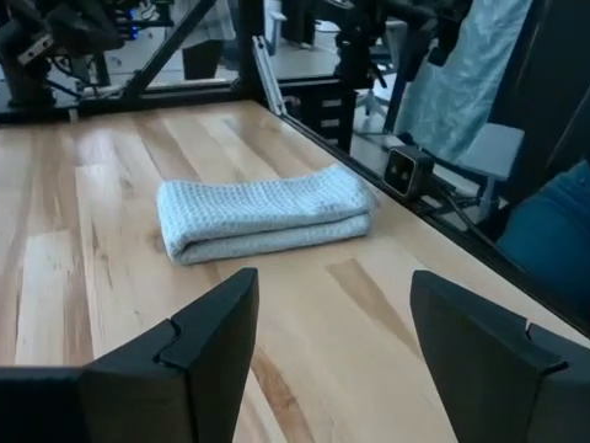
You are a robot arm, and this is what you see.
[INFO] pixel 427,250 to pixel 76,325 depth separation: 8.9cm
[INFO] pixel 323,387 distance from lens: 22.6cm
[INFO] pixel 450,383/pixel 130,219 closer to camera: Pixel 450,383
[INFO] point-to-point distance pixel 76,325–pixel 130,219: 14.4cm
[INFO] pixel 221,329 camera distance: 7.2cm
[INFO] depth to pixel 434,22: 92.8cm
